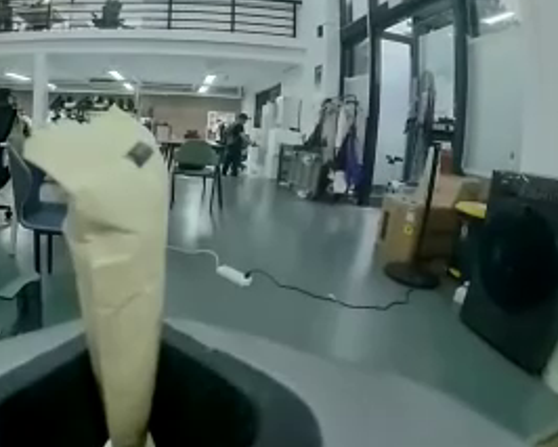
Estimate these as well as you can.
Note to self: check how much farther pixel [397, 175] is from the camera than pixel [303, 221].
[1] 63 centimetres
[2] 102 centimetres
2
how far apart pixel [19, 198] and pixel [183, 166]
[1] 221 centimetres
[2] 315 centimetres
1
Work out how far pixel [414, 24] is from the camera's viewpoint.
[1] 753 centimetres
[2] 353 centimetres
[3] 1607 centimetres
2
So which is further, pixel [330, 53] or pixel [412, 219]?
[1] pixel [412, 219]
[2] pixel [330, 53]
2
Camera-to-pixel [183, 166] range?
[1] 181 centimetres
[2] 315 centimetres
2
